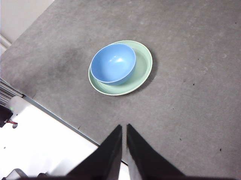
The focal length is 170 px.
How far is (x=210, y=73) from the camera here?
17.43 inches

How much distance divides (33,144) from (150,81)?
0.37m

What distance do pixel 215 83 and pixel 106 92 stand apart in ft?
0.94

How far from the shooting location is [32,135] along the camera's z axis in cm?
49.6

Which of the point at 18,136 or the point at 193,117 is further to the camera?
the point at 18,136

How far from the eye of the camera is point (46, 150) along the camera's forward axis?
46.2 cm

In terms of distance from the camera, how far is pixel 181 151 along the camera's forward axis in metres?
0.38

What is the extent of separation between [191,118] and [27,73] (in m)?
0.58

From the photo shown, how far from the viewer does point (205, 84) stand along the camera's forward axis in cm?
43.3

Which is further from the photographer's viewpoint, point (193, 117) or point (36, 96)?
point (36, 96)

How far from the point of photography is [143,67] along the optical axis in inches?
19.55

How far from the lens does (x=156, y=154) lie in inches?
3.22

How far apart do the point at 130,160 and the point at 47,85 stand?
0.54 metres

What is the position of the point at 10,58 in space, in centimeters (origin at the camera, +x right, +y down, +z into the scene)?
(-46.7, -12.8, 70.3)

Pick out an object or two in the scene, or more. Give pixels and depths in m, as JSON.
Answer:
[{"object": "bowl", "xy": [113, 63], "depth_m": 0.528}]

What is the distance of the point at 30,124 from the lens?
515 mm

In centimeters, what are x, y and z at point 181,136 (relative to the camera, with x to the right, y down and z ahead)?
(13.2, 10.8, 39.0)

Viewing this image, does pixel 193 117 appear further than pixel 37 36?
No
